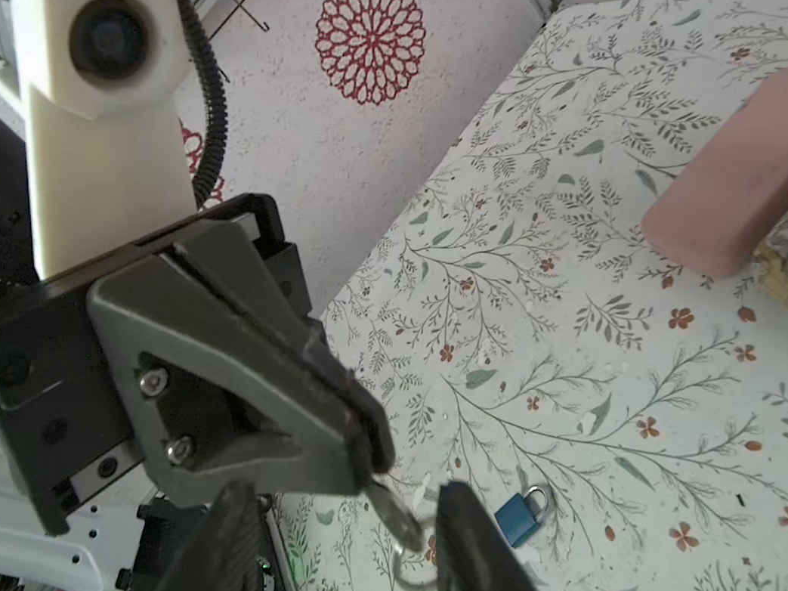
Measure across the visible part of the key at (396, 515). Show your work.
Physical size ≈ 1.8 cm
Endpoints: (370, 482), (423, 550)
Apparent size = √((423 − 370)² + (550 − 482)²) = 86 px
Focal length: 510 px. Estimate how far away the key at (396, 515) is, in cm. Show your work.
Distance = focal length × physical size ÷ apparent size = 510 × 1.8 ÷ 86 = 10.7 cm
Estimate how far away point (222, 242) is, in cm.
14.3
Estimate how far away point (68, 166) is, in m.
0.134
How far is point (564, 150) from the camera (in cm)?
55.8
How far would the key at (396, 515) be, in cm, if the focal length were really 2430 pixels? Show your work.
Distance = focal length × physical size ÷ apparent size = 2430 × 1.8 ÷ 86 = 50.9 cm
